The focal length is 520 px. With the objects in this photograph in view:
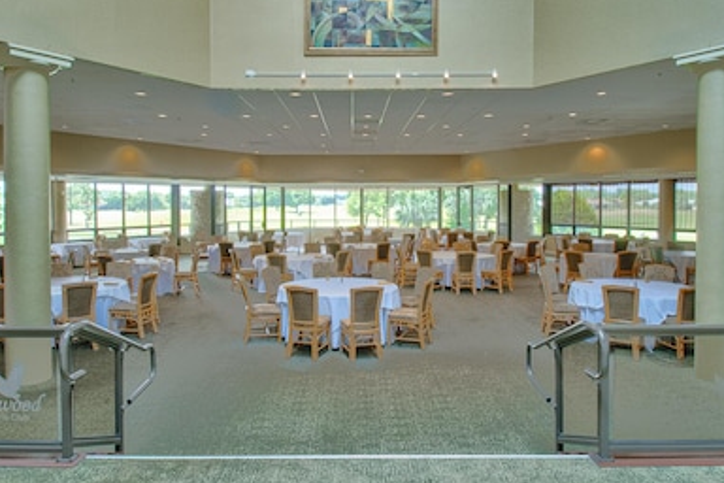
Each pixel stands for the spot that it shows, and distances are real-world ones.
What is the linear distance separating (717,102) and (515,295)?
6.53 m

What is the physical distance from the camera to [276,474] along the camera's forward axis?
10.5 ft

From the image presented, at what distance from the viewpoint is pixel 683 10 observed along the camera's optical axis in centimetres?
541

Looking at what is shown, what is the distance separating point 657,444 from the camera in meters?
3.28

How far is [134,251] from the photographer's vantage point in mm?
13128

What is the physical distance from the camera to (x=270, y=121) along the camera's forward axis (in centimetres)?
1073

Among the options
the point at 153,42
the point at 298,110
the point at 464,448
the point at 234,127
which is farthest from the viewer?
the point at 234,127

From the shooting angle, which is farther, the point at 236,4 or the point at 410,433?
the point at 236,4

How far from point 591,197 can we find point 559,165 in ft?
10.8

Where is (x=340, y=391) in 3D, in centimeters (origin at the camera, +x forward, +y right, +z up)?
(575, -23, -161)

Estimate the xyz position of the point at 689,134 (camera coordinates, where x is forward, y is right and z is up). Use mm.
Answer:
(11959, 7856, 2579)

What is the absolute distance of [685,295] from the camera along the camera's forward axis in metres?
6.89

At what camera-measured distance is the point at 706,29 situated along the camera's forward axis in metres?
5.26

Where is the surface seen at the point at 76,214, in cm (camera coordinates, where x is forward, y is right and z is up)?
(1705, -926, 95)

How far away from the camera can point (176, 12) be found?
22.0 ft

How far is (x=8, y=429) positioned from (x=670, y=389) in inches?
246

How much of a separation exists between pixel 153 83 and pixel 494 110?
5.76 meters

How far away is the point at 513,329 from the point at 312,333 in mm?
3488

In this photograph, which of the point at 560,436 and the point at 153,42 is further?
the point at 153,42

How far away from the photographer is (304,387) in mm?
5859

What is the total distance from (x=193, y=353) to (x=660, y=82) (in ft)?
24.6

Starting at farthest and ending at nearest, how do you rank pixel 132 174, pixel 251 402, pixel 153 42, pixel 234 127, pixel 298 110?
pixel 132 174, pixel 234 127, pixel 298 110, pixel 153 42, pixel 251 402
